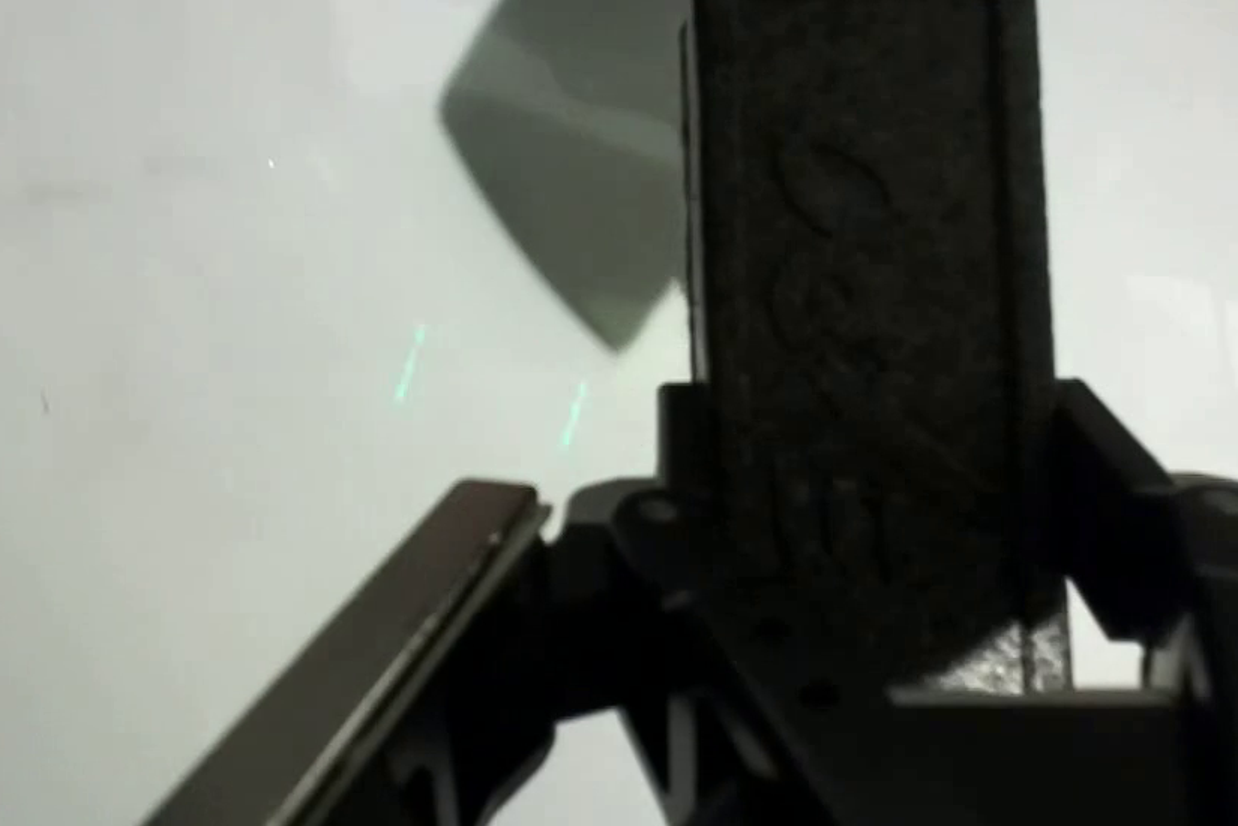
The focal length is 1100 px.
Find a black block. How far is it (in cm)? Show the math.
Location: (869, 247)
Opposite edges: (691, 317), (1051, 315)
Size in pixels = sqrt((1051 - 691)^2 + (317 - 315)^2) = 360 px
Physical size ≈ 4.9 cm
Depth = focal length * physical size / size in pixels = 1100 * 4.9 / 360 = 15.0 cm
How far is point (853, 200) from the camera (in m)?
0.151
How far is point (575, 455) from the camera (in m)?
0.296
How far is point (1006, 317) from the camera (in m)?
0.150
